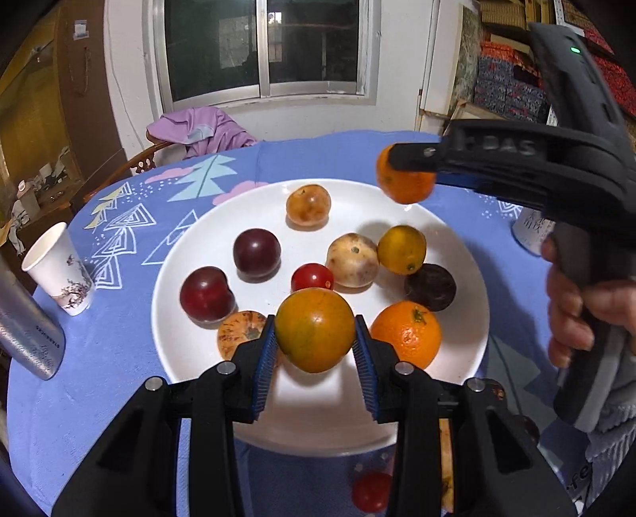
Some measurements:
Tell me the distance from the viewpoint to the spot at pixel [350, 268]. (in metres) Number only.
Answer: 0.173
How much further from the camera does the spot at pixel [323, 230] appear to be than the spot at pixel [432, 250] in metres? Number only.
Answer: 0.032
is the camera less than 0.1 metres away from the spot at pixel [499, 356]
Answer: No
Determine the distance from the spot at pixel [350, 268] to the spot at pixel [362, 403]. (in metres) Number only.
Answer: 0.092
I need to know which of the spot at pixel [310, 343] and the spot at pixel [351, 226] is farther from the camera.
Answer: spot at pixel [351, 226]
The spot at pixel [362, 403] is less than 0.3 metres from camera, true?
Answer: Yes
